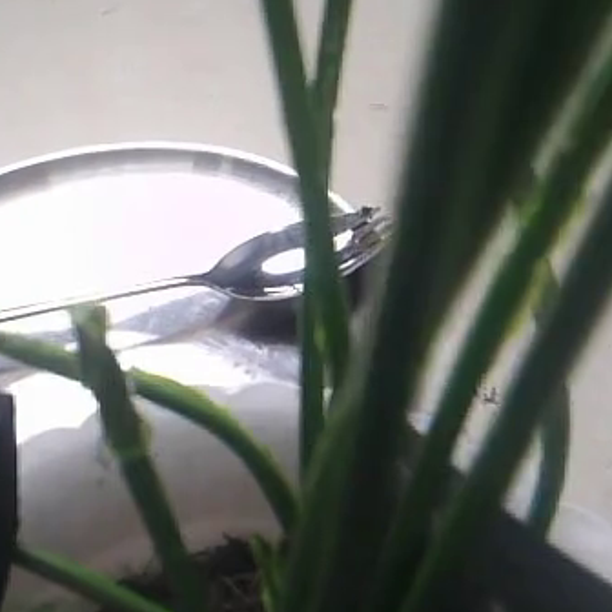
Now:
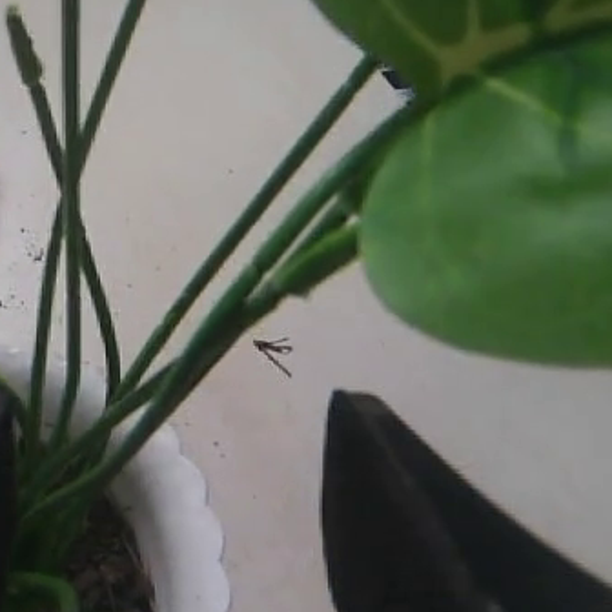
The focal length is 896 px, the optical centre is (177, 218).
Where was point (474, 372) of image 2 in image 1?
out of view
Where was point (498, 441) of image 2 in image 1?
out of view
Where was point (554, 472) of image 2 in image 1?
out of view
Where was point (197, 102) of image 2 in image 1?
out of view
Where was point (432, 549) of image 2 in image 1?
on the gripper
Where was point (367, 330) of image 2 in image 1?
out of view
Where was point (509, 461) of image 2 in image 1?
out of view
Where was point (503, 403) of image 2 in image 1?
out of view
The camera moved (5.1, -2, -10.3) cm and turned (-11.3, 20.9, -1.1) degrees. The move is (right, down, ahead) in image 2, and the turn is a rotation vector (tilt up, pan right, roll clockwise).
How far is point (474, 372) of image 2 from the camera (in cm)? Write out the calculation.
Match in image 1: out of view, so can't triangulate
Estimated depth ≈ 37.8 cm
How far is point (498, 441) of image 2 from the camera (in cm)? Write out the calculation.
Match in image 1: out of view, so can't triangulate
Estimated depth ≈ 35.7 cm
